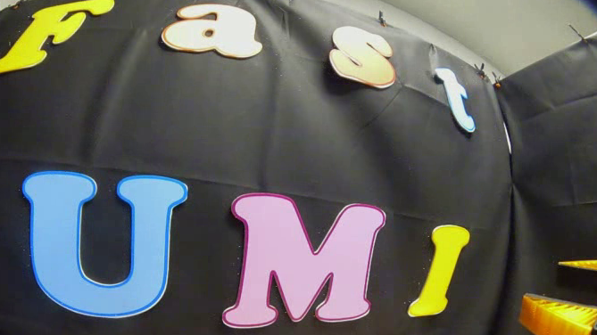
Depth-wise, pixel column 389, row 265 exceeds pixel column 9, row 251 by 32.4cm.
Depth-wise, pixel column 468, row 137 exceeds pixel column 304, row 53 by 14.4cm.
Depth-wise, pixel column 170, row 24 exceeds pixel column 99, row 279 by 20.8cm.
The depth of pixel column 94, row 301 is 37.6cm.
